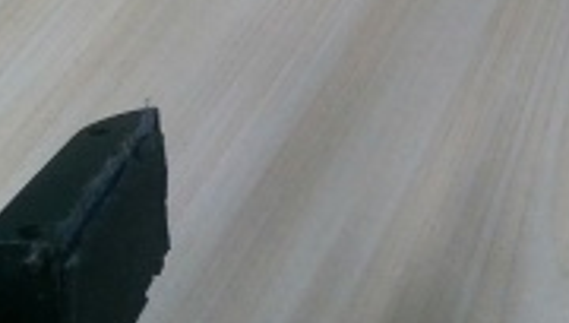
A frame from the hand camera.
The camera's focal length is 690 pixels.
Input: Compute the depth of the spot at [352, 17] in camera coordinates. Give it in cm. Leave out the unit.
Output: 17.8
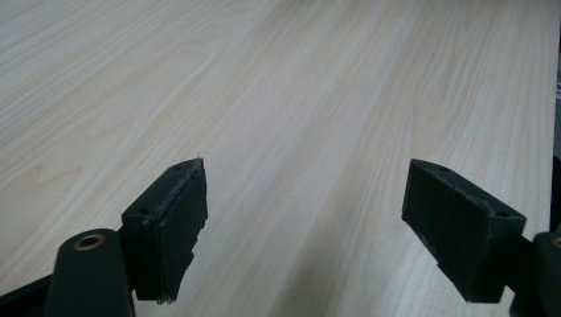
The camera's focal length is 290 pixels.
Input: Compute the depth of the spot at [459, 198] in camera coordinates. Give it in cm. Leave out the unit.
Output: 7.2
